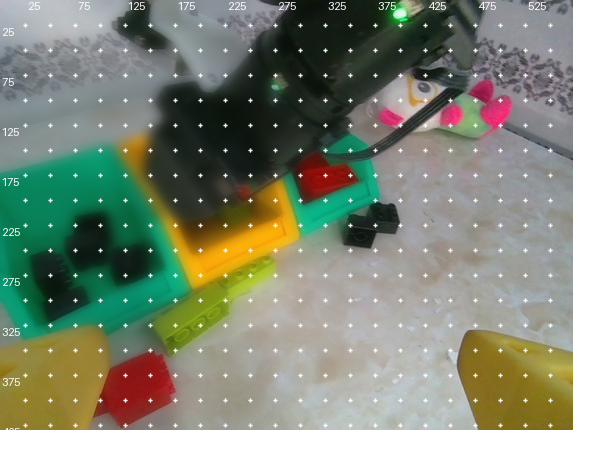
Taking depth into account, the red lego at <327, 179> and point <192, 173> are 23.7 cm apart.
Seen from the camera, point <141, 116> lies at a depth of 56.8 cm.
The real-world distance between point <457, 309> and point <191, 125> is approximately 31.0 cm.
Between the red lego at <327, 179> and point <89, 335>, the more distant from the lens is the red lego at <327, 179>.
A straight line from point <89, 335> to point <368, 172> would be 36.4 cm long.
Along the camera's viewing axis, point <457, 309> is 34.6 cm out.
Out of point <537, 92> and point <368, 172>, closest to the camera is point <368, 172>.
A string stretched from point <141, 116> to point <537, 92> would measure 69.5 cm.
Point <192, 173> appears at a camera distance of 19.1 cm.
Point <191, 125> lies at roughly 17.2 cm from the camera.
